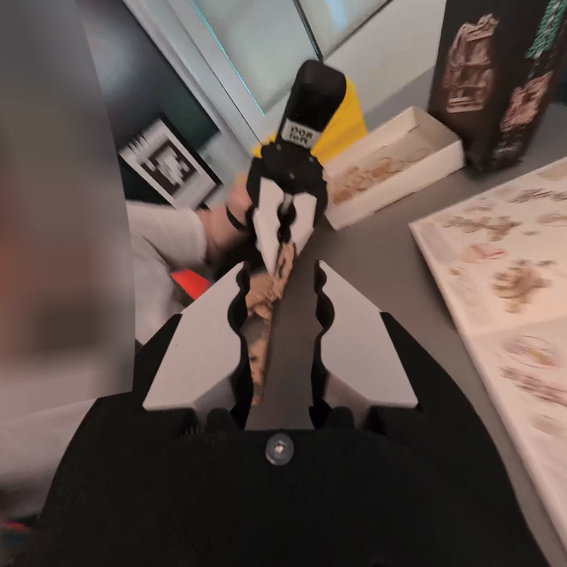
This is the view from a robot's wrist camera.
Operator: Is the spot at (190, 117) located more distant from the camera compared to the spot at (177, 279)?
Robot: no
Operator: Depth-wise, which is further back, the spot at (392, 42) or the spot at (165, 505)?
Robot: The spot at (392, 42) sits farther back.
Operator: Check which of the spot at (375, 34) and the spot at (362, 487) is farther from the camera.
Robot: The spot at (375, 34) is the more distant one.
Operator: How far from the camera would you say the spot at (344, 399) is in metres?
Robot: The camera is 0.07m from the spot at (344, 399).
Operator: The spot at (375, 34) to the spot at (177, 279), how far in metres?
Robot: I'd say 2.66m.
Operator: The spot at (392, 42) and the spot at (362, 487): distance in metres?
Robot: They're about 3.05m apart.
